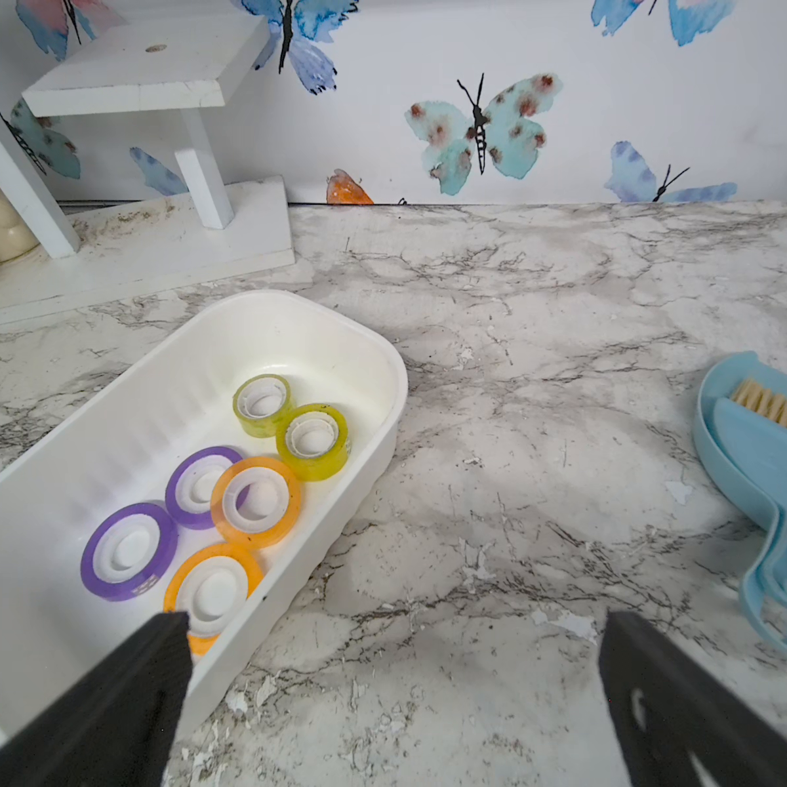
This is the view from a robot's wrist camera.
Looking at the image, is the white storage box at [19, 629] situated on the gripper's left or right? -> Confirmed: left.
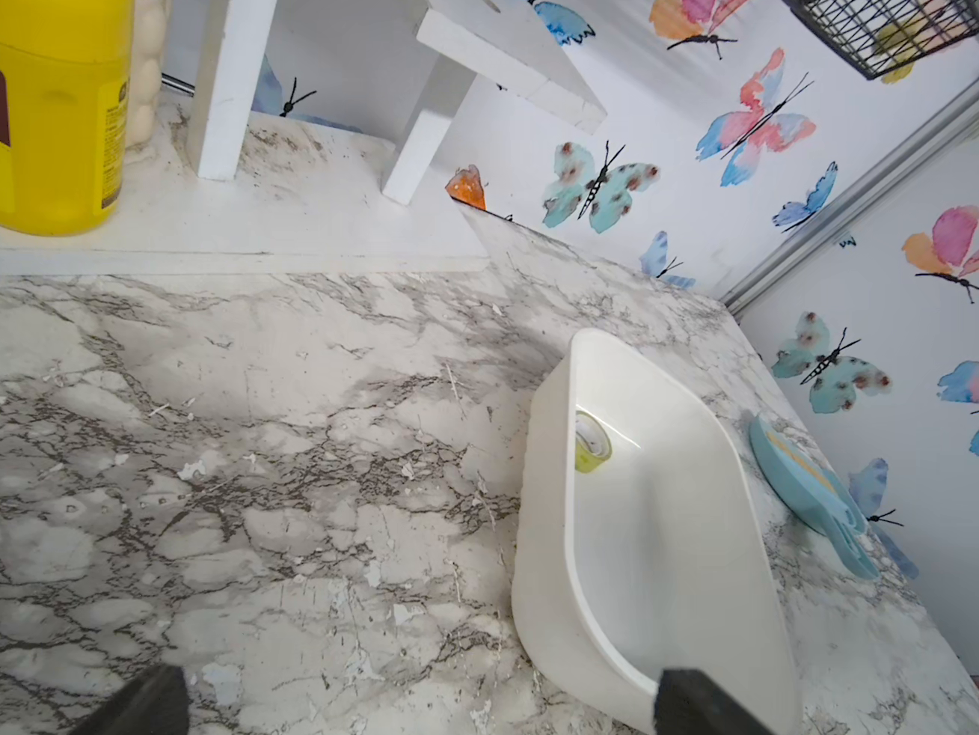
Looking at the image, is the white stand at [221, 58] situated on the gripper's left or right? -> Confirmed: left.
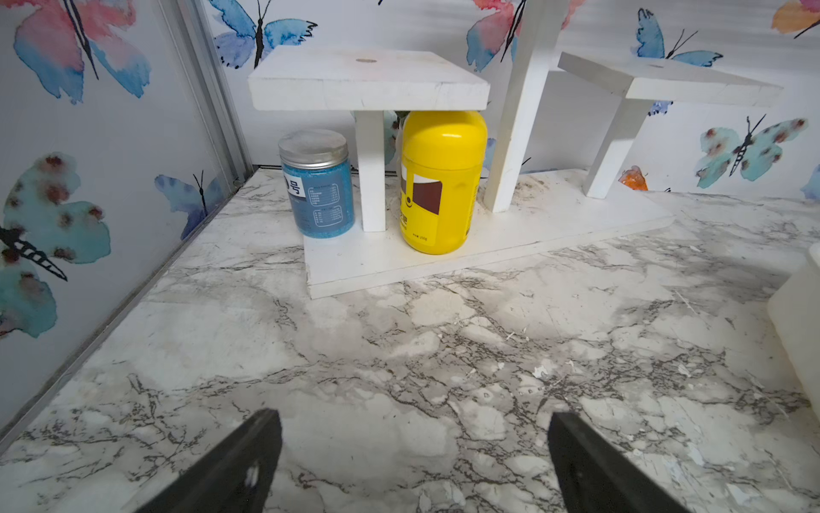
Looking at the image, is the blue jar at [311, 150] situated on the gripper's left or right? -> Confirmed: left.
